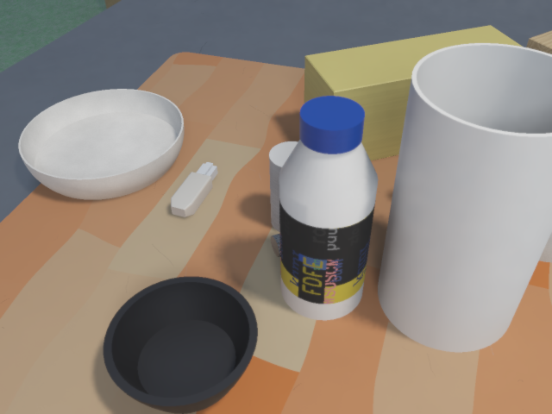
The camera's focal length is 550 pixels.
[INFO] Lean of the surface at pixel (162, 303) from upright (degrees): 21
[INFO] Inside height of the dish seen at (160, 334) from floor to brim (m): 0.023
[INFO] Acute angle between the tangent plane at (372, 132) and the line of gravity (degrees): 0
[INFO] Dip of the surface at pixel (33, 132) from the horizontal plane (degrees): 82
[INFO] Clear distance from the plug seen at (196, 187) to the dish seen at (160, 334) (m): 0.079
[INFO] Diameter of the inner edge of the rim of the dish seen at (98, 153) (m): 0.121
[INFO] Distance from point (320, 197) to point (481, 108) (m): 0.101
